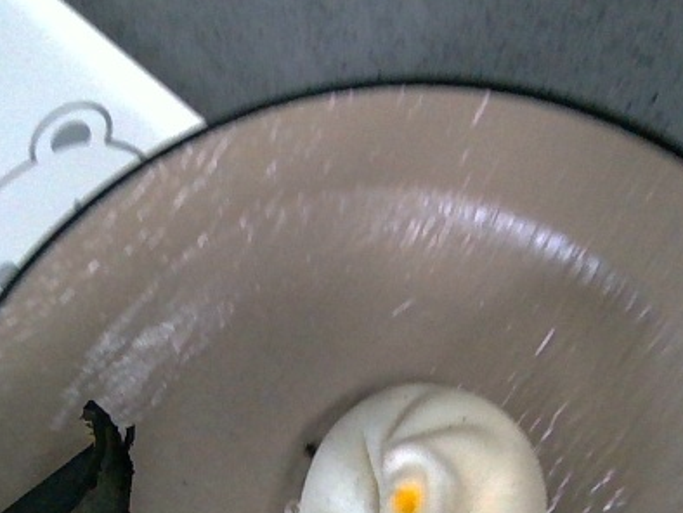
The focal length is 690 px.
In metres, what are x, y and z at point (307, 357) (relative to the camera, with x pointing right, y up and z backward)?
(-0.009, -0.027, -0.181)

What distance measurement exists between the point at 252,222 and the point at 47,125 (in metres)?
0.140

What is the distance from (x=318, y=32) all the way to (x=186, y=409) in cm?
16.4

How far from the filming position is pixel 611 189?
0.162m

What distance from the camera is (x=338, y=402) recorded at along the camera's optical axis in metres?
0.175

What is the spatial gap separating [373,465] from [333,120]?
0.092 meters

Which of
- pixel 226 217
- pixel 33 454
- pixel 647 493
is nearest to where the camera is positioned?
pixel 647 493

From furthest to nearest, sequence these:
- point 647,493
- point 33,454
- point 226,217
point 226,217, point 33,454, point 647,493

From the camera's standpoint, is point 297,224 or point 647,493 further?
point 297,224

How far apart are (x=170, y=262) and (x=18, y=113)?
149mm

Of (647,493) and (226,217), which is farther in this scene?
(226,217)

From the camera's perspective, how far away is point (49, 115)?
285mm

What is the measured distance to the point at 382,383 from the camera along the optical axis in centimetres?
17.4

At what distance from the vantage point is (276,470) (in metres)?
0.170

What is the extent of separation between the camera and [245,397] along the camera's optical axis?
17.8cm

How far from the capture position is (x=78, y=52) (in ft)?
0.969

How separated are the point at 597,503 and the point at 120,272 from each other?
5.13 inches

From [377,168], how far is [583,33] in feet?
0.371

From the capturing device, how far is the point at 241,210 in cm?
18.8

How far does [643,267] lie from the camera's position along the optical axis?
0.157 m

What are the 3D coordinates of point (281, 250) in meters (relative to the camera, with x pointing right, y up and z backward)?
(-0.016, 0.001, -0.188)

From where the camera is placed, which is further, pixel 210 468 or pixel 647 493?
pixel 210 468

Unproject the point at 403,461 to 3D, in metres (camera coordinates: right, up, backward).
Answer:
(0.012, -0.040, -0.130)
